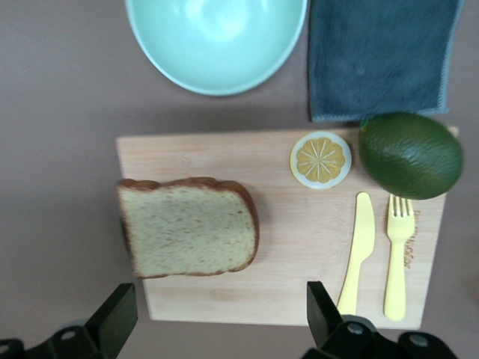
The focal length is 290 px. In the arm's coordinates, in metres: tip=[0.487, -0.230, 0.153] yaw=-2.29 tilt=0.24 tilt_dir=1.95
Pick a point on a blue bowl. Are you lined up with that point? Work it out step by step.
Blue bowl: at (217, 48)
Where the gripper would land: (243, 197)
Error right in the image ≈ -0.023 m
Error up in the image ≈ 0.139 m
Image right, in the arm's axes = (cos(yaw), sin(yaw)) = (cos(-2.29), sin(-2.29)) = (-0.659, -0.752)
Image up, in the arm's axes = (-sin(yaw), cos(yaw)) = (0.752, -0.659)
Move = error right × image right + error up × image up = -0.023 × (-0.659, -0.752) + 0.139 × (0.752, -0.659) = (0.120, -0.074) m
Goal = tip + move = (0.487, -0.230) + (0.120, -0.074) = (0.607, -0.304) m
Distance to move = √(0.120² + (-0.074)²) = 0.141 m
Lined up (within 0.02 m)? 0.141 ≥ 0.02, so no
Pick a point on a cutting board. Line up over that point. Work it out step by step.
Cutting board: at (307, 224)
Where the gripper would land: (243, 197)
Error right in the image ≈ 0.067 m
Error up in the image ≈ -0.033 m
Image right, in the arm's axes = (cos(yaw), sin(yaw)) = (cos(-2.29), sin(-2.29)) = (-0.659, -0.752)
Image up, in the arm's axes = (-sin(yaw), cos(yaw)) = (0.752, -0.659)
Move = error right × image right + error up × image up = 0.067 × (-0.659, -0.752) + (-0.033) × (0.752, -0.659) = (-0.069, -0.029) m
Goal = tip + move = (0.487, -0.230) + (-0.069, -0.029) = (0.418, -0.259) m
Distance to move = √((-0.069)² + (-0.029)²) = 0.075 m
Lined up already (within 0.02 m)? 0.075 ≥ 0.02, so no
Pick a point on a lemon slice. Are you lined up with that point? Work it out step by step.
Lemon slice: at (319, 158)
Where the gripper would land: (243, 197)
Error right in the image ≈ 0.074 m
Error up in the image ≈ 0.038 m
Image right, in the arm's axes = (cos(yaw), sin(yaw)) = (cos(-2.29), sin(-2.29)) = (-0.659, -0.752)
Image up, in the arm's axes = (-sin(yaw), cos(yaw)) = (0.752, -0.659)
Move = error right × image right + error up × image up = 0.074 × (-0.659, -0.752) + 0.038 × (0.752, -0.659) = (-0.020, -0.081) m
Goal = tip + move = (0.487, -0.230) + (-0.020, -0.081) = (0.467, -0.311) m
Distance to move = √((-0.020)² + (-0.081)²) = 0.083 m
Lined up (within 0.02 m)? 0.083 ≥ 0.02, so no
